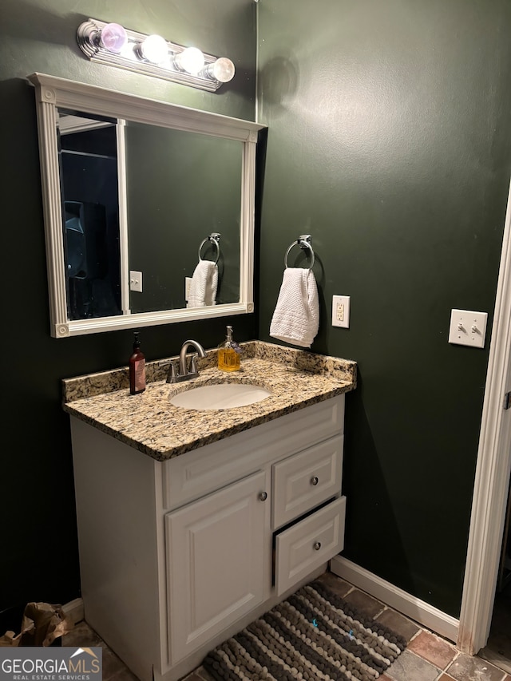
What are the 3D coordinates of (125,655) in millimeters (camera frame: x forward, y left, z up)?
(1671, 421, -1022)

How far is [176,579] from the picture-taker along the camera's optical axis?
58.4 inches

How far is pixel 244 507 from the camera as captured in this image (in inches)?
64.7

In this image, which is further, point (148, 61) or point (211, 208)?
point (211, 208)

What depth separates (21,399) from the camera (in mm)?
1616

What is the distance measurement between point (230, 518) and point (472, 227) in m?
1.17

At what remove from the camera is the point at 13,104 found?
1.48 metres

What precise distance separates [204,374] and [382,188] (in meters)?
0.95

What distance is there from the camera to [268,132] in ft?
6.82

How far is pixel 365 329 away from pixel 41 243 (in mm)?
1139

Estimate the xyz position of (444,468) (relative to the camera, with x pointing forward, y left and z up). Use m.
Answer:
(1.76, -0.65, -0.44)

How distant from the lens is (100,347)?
1.77 meters

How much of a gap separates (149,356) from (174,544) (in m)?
0.71

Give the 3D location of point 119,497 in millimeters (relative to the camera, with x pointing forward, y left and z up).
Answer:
(1560, 412, -476)

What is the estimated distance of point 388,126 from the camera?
173 cm

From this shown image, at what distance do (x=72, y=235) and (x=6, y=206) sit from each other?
210 mm

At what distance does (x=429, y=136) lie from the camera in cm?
164

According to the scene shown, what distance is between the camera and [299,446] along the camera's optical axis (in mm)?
1817

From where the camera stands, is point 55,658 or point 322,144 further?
point 322,144

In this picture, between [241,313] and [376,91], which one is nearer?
[376,91]

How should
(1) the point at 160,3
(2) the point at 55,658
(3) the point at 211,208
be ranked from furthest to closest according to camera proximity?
(3) the point at 211,208, (1) the point at 160,3, (2) the point at 55,658

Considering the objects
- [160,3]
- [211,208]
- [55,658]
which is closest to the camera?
[55,658]

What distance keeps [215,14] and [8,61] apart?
2.66 ft
